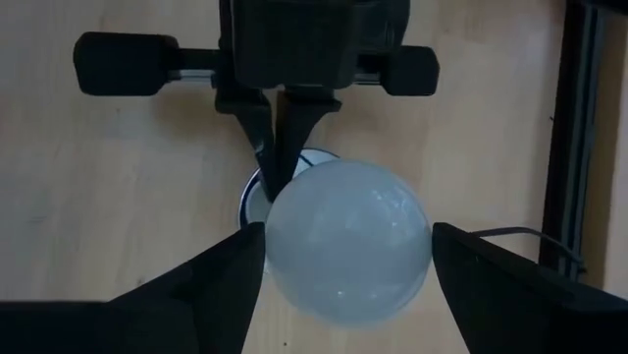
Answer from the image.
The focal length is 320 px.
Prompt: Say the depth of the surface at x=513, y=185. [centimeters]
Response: 28.2 cm

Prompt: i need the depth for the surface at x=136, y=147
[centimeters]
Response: 22.5 cm

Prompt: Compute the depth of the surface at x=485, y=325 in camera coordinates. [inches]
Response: 3.0 in

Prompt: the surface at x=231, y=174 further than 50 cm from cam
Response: no

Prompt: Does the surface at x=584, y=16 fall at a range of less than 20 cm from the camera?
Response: no

